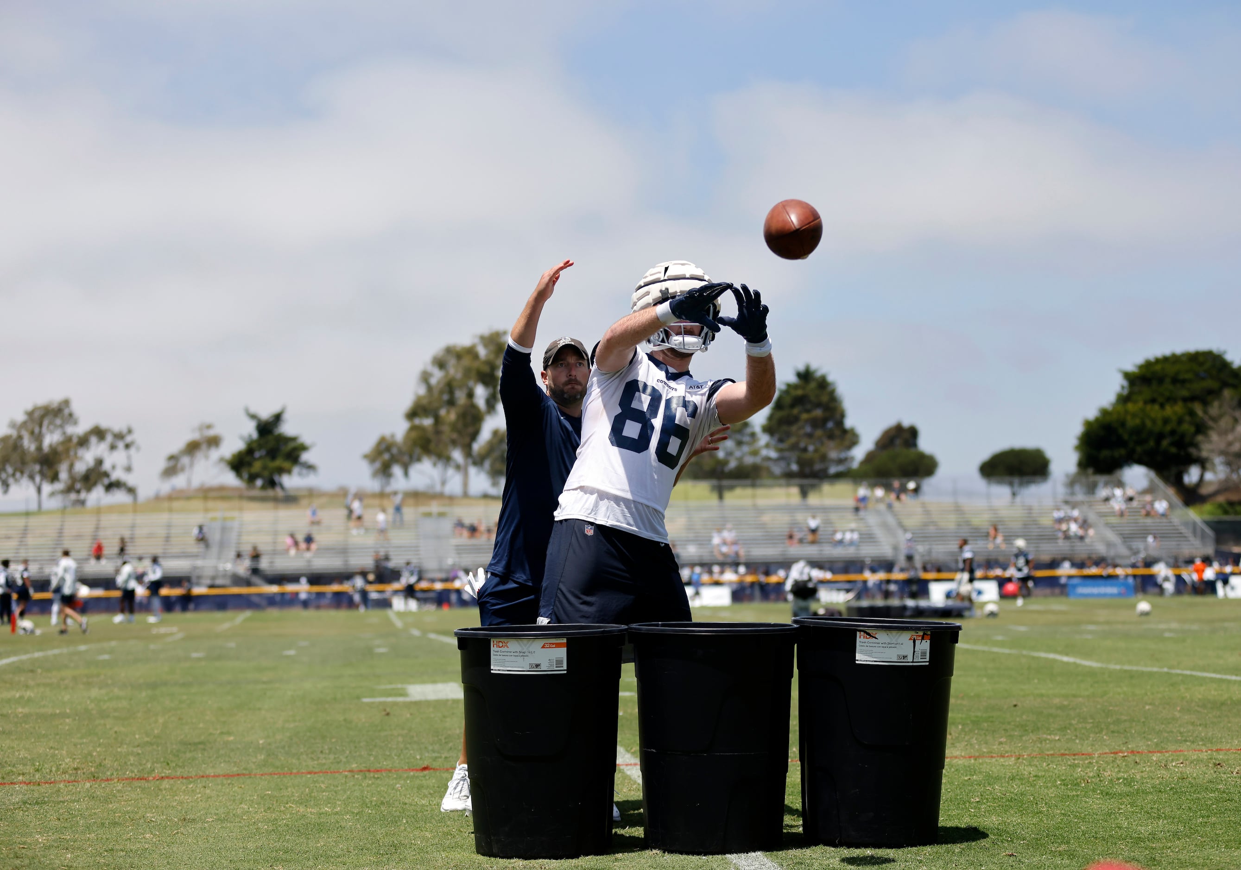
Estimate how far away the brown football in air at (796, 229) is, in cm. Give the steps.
Endpoints: (792, 198), (792, 259)
Physical span ≈ 24.8 cm
Span in the image = 259 - 198 = 61 px
Focal length ≈ 1170 px
Depth = focal length · physical span / span in the image = 1170 · 24.8 / 61 = 475.7 cm
